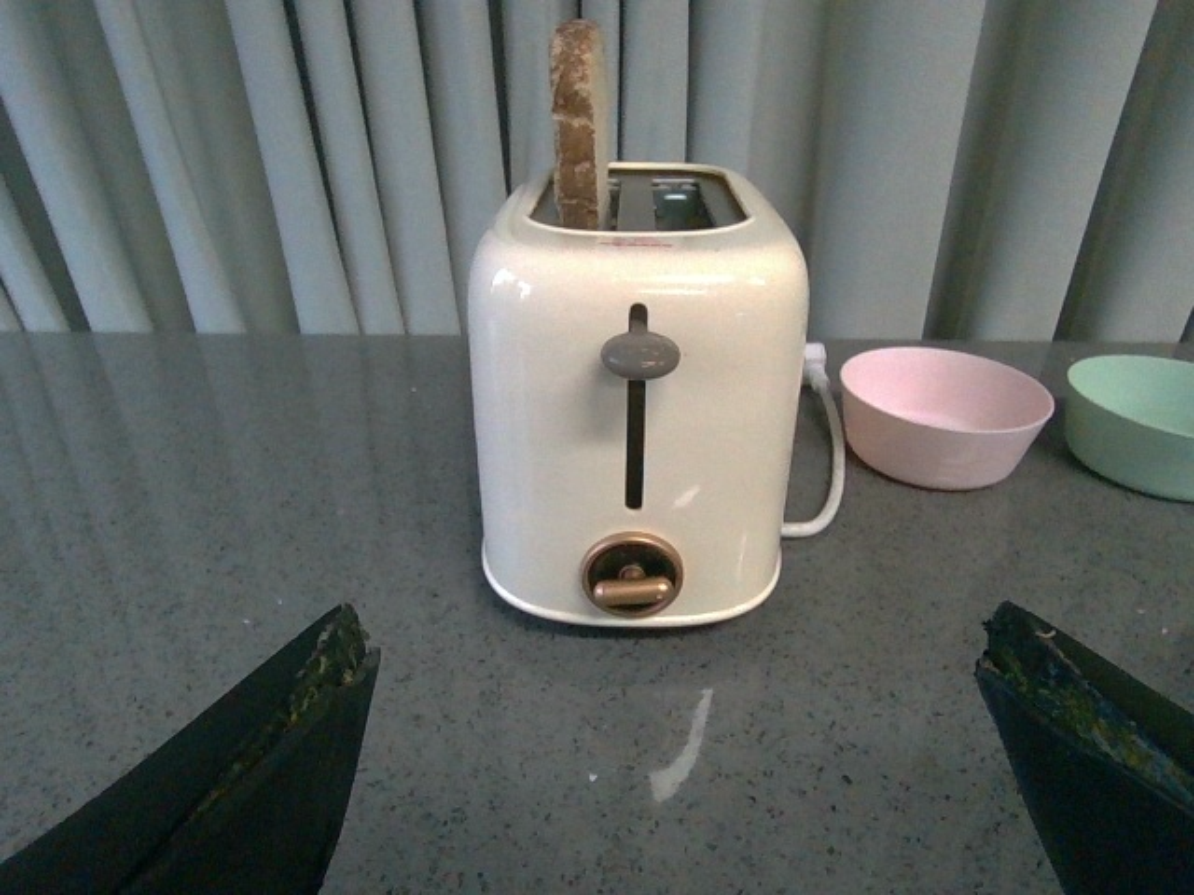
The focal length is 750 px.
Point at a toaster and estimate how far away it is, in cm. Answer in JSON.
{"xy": [637, 345], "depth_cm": 22.3}
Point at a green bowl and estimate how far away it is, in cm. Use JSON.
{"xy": [1153, 433], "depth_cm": 38.9}
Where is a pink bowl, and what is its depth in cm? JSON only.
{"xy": [935, 442], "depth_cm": 39.3}
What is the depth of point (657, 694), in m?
0.286
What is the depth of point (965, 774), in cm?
25.3
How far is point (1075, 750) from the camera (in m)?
0.082
